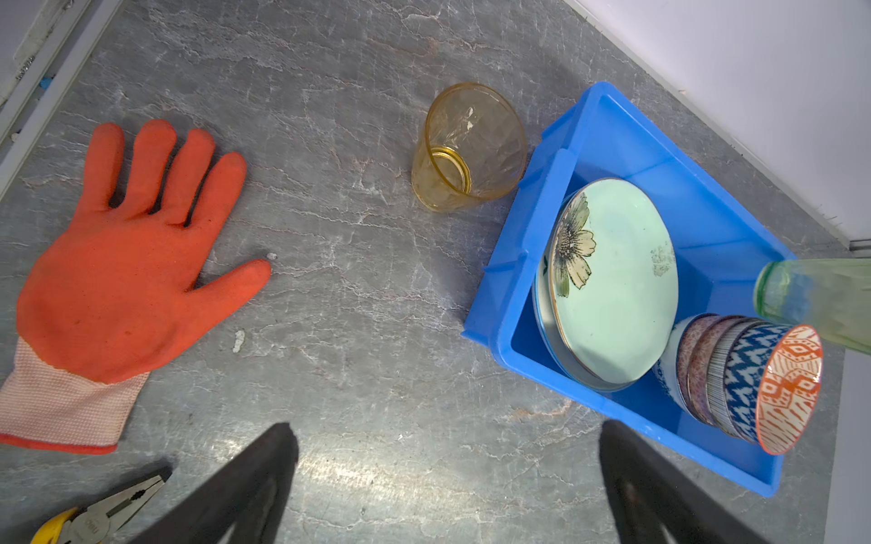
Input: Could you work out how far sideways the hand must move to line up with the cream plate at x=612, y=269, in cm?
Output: Maybe 19.2 centimetres right.
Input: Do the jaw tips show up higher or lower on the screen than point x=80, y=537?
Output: The jaw tips are higher in the image.
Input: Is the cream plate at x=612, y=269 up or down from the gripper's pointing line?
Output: In the tool frame, the vertical direction toward the cream plate at x=612, y=269 is down.
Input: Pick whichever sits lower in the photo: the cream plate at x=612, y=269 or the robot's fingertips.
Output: The robot's fingertips are lower in the photo.
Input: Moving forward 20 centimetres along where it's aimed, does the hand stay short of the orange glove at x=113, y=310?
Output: nope
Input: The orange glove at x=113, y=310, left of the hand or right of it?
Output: Left, as far as I can tell.
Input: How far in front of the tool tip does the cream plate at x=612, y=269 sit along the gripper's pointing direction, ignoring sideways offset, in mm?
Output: 238 millimetres in the pointing direction.
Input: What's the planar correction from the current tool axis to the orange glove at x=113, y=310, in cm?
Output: It's 22.7 centimetres left and 3.3 centimetres down in the gripper's frame.
